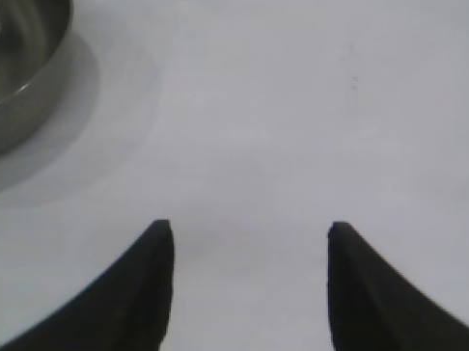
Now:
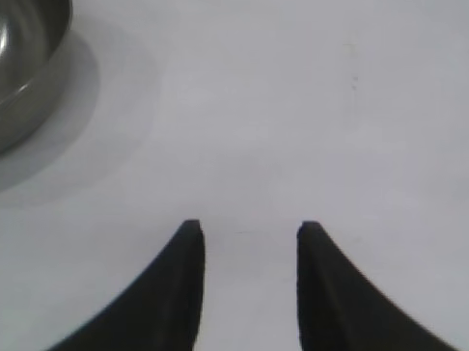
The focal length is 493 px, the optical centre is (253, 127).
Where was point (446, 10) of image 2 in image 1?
[446, 10]
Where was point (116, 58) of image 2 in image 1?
[116, 58]
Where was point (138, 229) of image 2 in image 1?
[138, 228]
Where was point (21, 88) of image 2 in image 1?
[22, 87]
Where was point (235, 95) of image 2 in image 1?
[235, 96]
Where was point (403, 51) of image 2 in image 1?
[403, 52]
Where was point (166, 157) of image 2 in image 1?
[166, 157]
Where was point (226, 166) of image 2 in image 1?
[226, 166]
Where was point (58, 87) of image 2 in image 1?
[58, 87]
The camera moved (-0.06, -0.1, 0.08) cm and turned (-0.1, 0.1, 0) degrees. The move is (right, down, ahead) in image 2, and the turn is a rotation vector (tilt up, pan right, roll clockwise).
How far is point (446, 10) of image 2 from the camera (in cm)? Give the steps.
In image 1: (446, 10)
Lens distortion: small
With the camera's turn undone = (446, 10) rotated by (0.1, -0.1, 0) degrees = (445, 9)
Disparity in x = 445 - 446 = -1 px, too small to triangulate
Depth by eye ≈ 49.8 cm
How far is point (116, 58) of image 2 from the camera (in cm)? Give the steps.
In image 1: (116, 58)
Lens distortion: small
With the camera's turn undone = (116, 58) rotated by (0.1, -0.1, 0) degrees = (115, 57)
Disparity in x = 115 - 116 = -1 px, too small to triangulate
Depth by eye ≈ 45.4 cm
